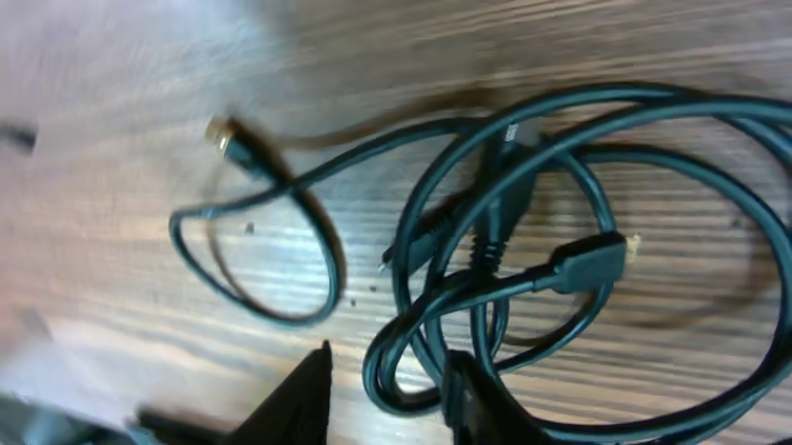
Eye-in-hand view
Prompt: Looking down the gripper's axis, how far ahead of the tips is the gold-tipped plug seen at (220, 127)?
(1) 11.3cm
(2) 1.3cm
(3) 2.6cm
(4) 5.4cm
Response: 1

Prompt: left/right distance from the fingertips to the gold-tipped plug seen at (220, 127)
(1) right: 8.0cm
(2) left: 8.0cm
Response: 2

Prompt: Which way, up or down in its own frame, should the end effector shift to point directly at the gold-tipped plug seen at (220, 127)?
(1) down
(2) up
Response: 2

